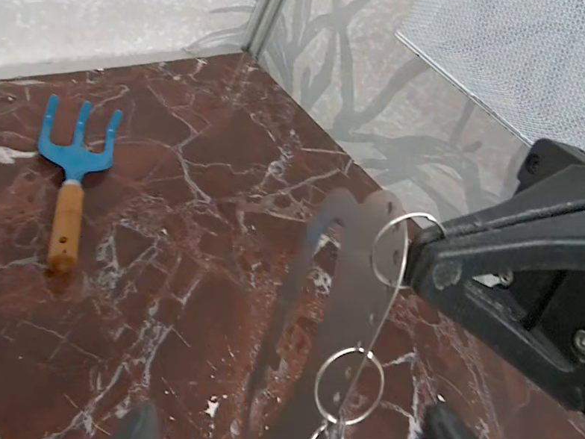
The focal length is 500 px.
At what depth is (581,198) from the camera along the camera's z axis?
168 mm

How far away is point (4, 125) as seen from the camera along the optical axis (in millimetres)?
501

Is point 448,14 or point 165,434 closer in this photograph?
point 165,434

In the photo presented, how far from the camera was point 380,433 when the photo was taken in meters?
0.478

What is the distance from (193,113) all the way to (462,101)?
374 mm

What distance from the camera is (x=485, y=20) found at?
0.601m

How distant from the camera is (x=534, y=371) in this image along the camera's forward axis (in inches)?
6.67

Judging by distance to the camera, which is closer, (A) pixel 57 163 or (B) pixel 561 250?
(B) pixel 561 250

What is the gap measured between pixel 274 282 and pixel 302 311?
4.0 cm

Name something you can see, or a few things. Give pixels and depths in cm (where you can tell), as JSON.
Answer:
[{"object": "key ring", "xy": [350, 386]}, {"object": "thin silver wire ring", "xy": [393, 244]}, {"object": "blue hand fork", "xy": [74, 167], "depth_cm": 49.3}]

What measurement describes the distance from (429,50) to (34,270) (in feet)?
1.647

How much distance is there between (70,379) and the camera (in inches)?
15.22

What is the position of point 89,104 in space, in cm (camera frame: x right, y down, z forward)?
(-22.2, -11.9, 53.6)

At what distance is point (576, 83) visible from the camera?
1.866ft

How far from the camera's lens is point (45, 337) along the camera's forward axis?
1.300 feet

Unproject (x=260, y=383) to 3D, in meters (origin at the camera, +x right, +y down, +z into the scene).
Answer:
(-0.027, 0.125, 0.444)

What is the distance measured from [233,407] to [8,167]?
0.957 ft

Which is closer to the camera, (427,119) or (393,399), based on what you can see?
(393,399)
